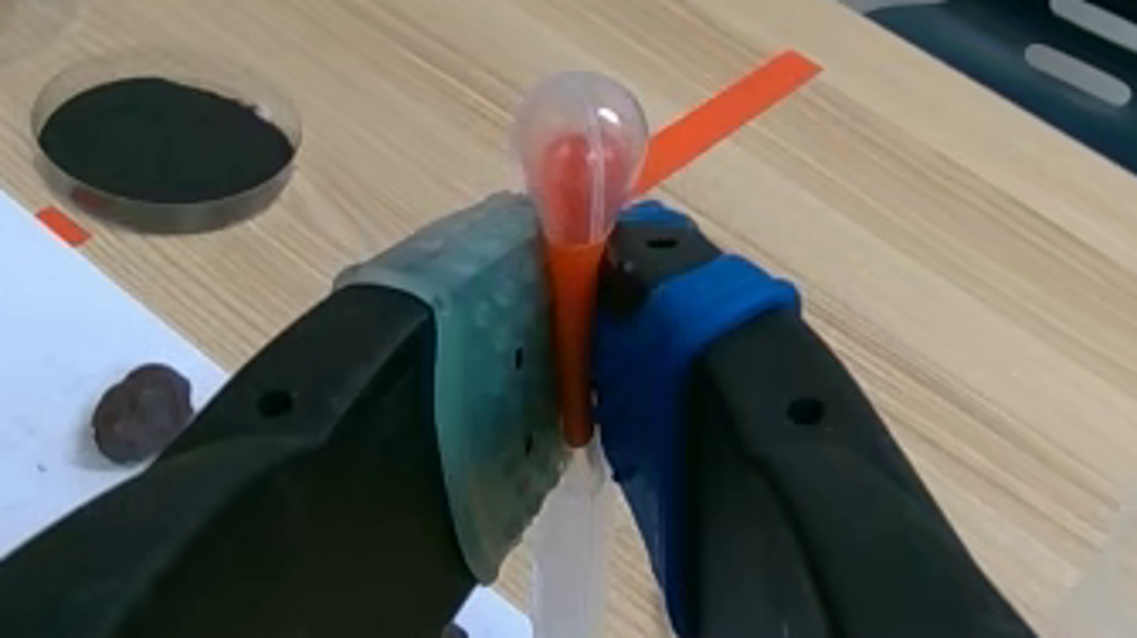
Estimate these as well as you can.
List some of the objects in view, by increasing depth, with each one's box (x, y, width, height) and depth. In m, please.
- dark rock: [92, 363, 101, 102], 0.370 m
- black powder: [37, 78, 258, 129], 0.470 m
- petri dish: [31, 48, 271, 186], 0.470 m

